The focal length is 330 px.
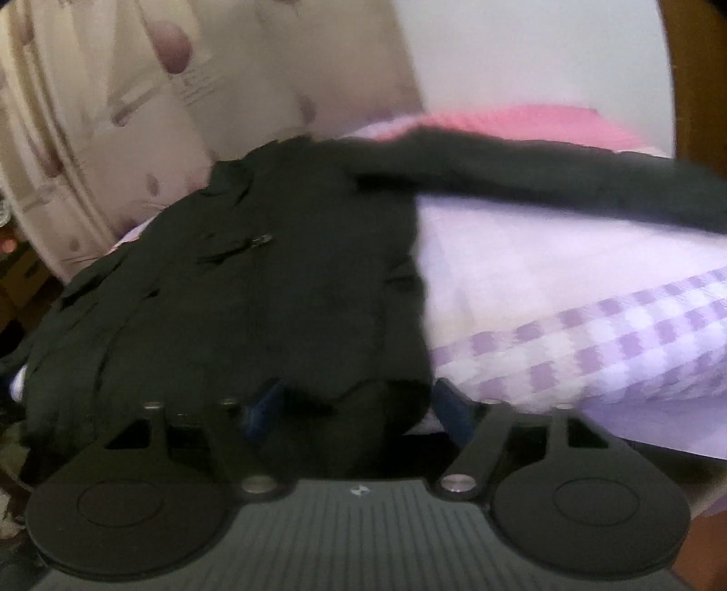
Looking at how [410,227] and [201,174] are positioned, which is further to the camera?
[201,174]

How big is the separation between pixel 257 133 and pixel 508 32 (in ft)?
1.892

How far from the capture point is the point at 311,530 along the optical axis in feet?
0.146

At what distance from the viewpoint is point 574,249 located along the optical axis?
207 millimetres

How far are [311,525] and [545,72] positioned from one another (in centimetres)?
76.4

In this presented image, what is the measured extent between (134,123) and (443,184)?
844 millimetres

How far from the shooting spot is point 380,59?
53.4 cm

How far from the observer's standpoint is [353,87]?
1.882 ft

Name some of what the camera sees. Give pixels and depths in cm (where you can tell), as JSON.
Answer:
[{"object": "jacket", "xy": [273, 291]}, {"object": "sheet", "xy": [591, 309], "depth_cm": 16.7}]

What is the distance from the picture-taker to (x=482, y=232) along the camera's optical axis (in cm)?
25.4

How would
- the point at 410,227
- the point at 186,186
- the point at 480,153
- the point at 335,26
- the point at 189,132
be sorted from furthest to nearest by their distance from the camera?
1. the point at 186,186
2. the point at 189,132
3. the point at 335,26
4. the point at 480,153
5. the point at 410,227

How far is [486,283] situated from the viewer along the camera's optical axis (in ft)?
0.687

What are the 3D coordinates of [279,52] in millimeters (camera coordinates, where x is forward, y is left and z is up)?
(511, 157, 480)

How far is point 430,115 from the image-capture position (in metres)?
0.599

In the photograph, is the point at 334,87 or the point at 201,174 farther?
the point at 201,174

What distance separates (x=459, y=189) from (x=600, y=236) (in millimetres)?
145

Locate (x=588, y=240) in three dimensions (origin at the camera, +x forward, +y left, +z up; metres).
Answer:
(0.209, -0.169, 0.046)

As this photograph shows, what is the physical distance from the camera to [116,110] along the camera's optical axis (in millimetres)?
624
